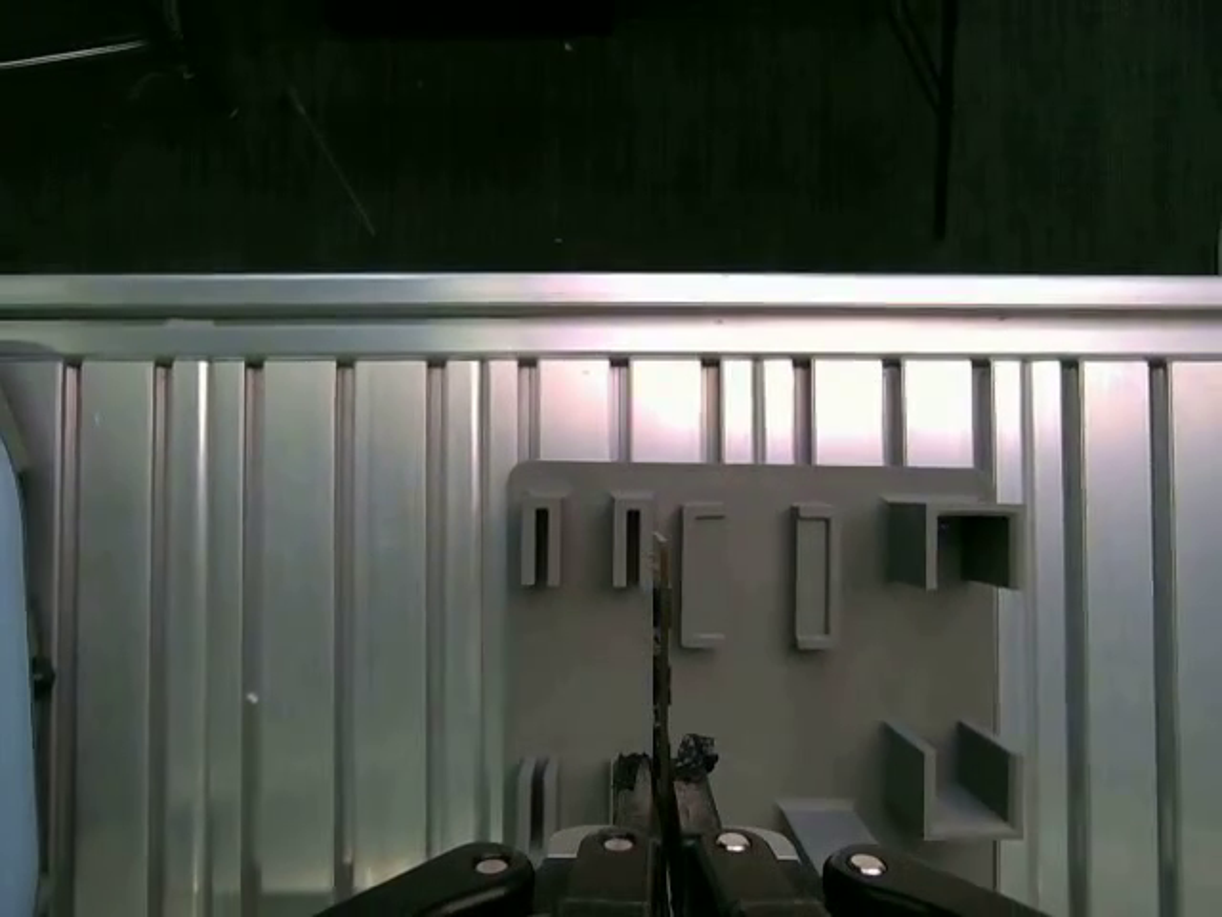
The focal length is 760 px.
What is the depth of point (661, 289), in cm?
32.4
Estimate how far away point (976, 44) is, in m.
1.133
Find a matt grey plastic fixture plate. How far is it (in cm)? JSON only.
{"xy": [804, 654], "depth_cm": 31.6}
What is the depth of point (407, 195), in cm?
110.3
